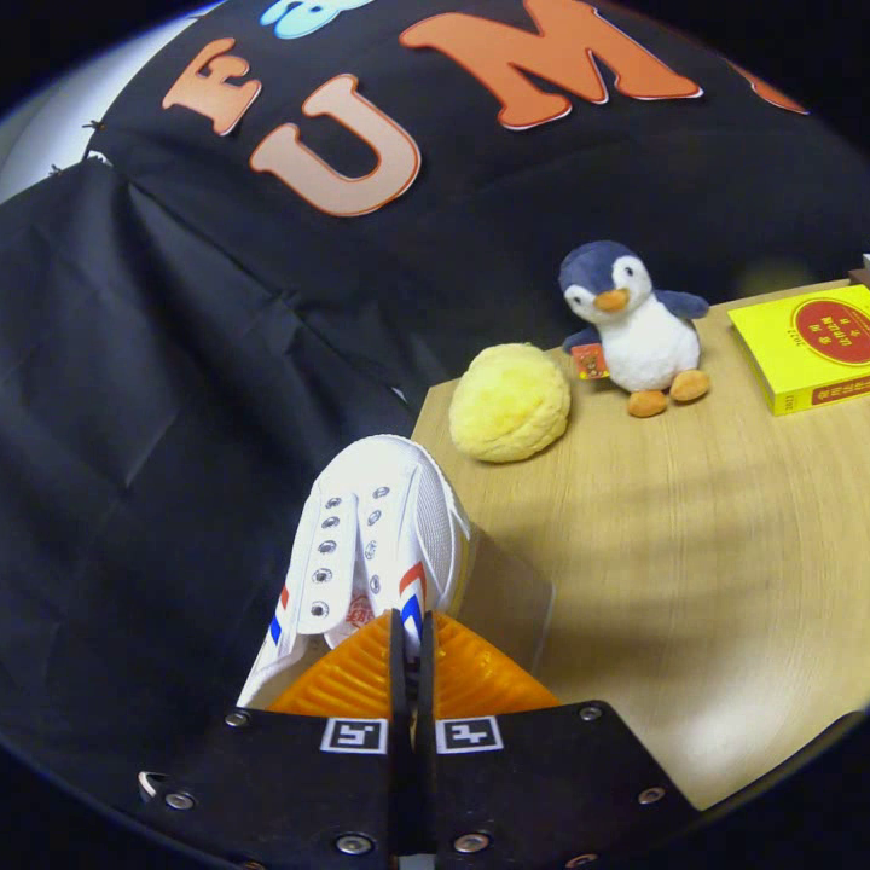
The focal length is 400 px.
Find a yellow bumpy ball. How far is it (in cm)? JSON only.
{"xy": [512, 390], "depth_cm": 43.2}
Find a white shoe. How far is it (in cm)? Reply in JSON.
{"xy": [378, 554], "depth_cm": 15.9}
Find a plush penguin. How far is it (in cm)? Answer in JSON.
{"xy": [636, 315], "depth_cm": 35.1}
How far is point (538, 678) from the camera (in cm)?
29.8
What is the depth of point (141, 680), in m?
0.543
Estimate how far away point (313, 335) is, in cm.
90.3
